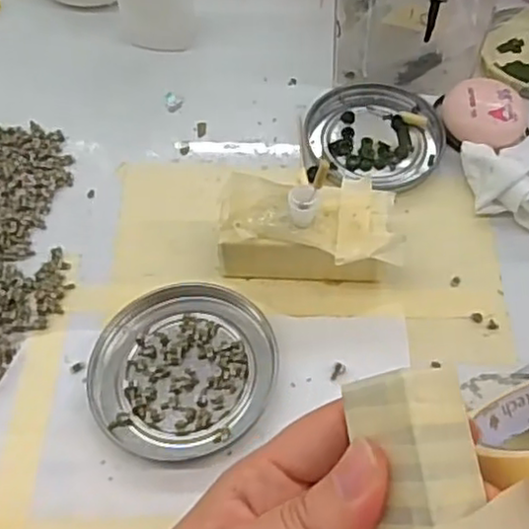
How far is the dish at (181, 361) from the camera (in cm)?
30.1
